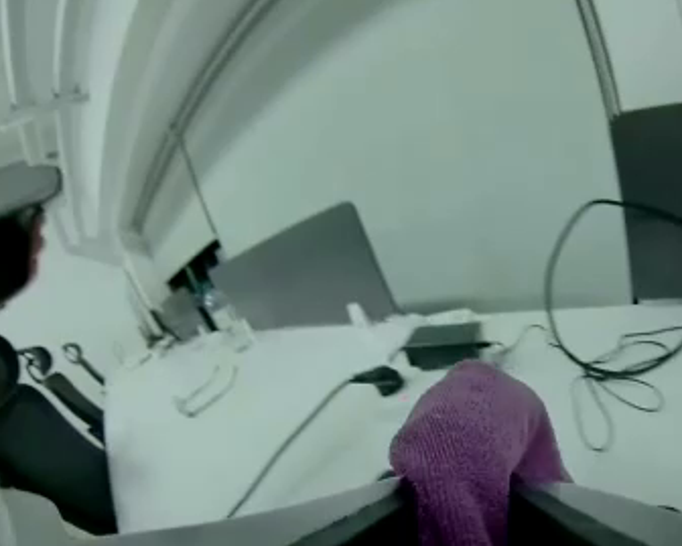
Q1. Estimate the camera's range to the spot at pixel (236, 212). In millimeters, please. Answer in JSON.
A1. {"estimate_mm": 1456}

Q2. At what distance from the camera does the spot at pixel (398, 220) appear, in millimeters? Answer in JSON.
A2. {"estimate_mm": 844}

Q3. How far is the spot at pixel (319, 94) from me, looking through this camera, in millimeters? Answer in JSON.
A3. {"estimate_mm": 888}

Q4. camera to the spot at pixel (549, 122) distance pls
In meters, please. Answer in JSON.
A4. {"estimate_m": 0.490}

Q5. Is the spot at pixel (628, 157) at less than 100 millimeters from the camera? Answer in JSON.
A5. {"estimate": false}

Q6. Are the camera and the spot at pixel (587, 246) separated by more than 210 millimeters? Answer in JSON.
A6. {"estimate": true}

